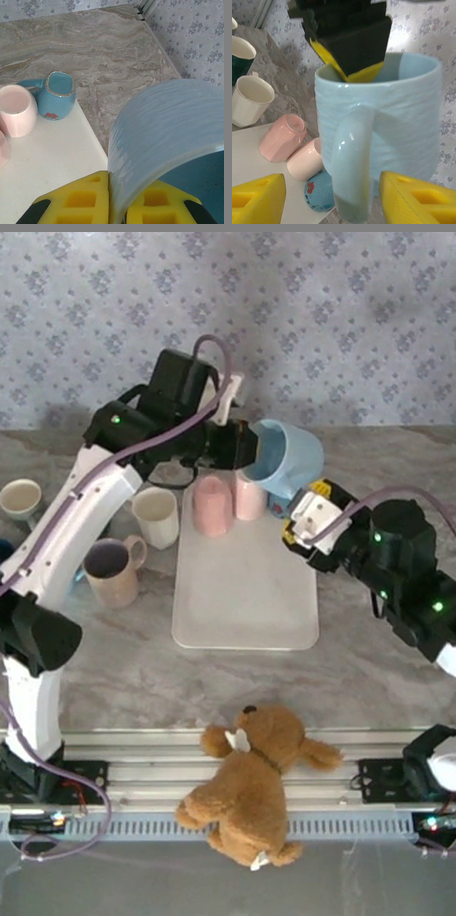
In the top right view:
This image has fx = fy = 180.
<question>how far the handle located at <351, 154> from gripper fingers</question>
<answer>~21 millimeters</answer>
